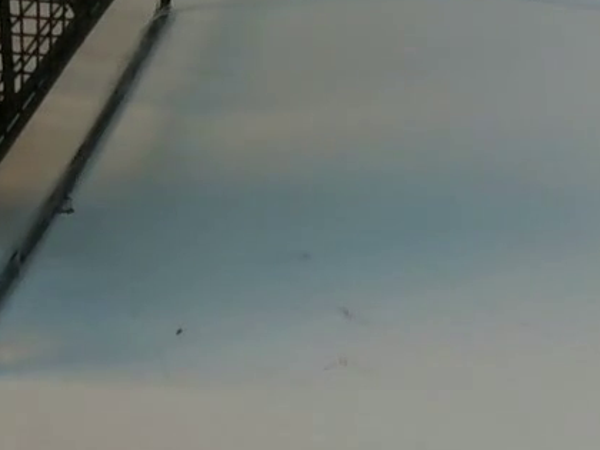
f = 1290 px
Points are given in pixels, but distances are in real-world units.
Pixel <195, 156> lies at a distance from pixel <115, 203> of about 4 centimetres.
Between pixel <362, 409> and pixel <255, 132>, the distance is 14 centimetres.
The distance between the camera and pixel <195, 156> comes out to 45 centimetres.
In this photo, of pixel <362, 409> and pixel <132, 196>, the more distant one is pixel <132, 196>.
